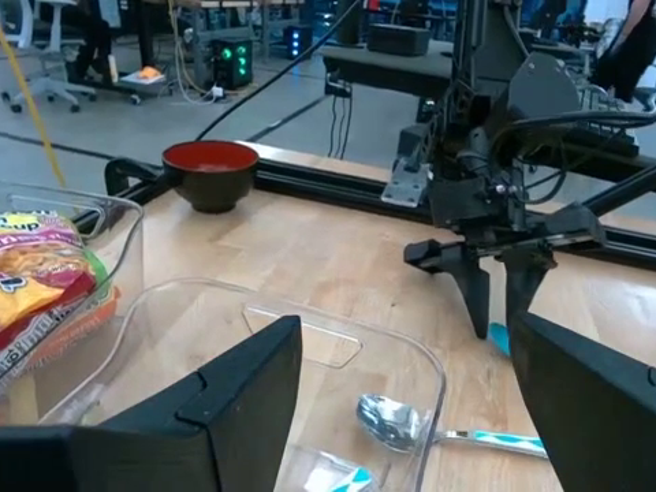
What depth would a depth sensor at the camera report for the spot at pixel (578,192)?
around 73.9 centimetres
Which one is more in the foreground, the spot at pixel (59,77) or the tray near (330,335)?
the tray near (330,335)
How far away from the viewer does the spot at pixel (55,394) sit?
around 31.6 centimetres
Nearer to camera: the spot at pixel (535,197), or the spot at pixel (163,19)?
the spot at pixel (535,197)
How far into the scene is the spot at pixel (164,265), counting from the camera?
around 46.0 centimetres
